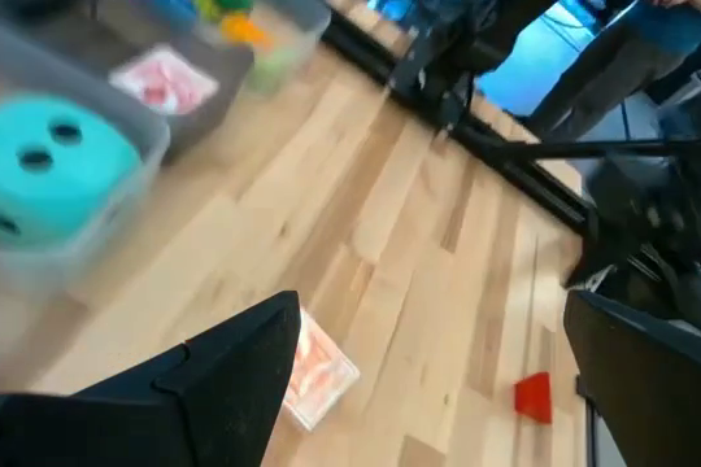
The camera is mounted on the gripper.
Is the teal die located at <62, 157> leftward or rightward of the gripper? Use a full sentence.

To reach the teal die located at <62, 157>, the hand has to go left.

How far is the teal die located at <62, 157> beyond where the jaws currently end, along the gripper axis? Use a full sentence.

The along-axis distance from the fingertips to the teal die located at <62, 157> works out to 16.5 cm.

